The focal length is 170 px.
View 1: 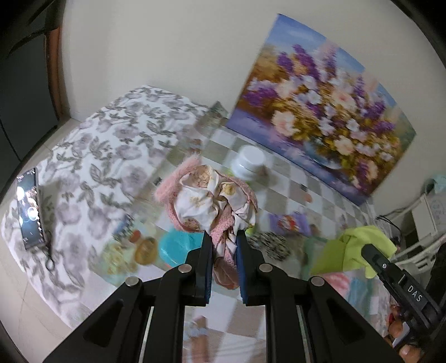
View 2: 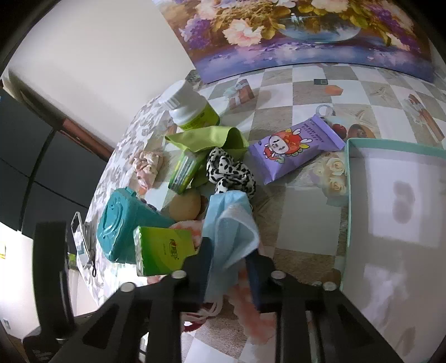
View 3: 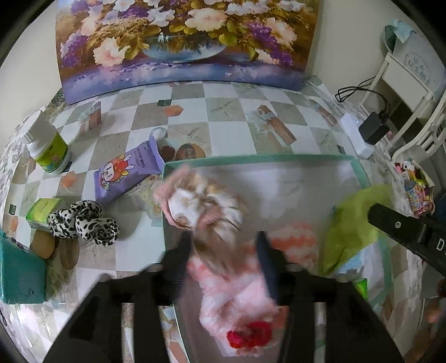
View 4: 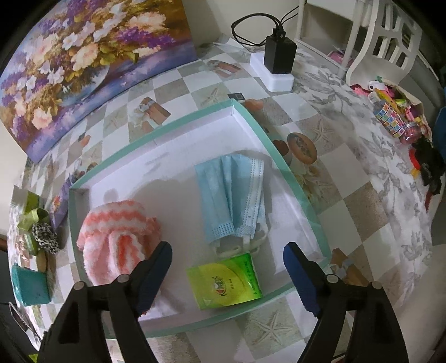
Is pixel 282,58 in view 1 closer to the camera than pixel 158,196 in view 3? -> nope
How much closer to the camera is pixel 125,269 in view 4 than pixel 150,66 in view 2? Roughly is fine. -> 11 inches
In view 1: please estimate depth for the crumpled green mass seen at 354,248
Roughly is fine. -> approximately 6 inches
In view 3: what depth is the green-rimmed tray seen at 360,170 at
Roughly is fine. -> approximately 8 inches
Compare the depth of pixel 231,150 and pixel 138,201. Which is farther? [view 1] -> pixel 231,150
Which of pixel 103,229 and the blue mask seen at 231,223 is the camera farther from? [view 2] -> pixel 103,229
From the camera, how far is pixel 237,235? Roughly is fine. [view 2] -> approximately 4 inches
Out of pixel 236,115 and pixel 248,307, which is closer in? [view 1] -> pixel 248,307
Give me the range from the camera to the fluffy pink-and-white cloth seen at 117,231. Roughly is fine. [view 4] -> approximately 6 inches
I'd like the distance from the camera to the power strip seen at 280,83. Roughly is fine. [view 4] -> approximately 9 inches
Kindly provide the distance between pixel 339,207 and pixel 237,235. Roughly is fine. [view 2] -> approximately 4 inches
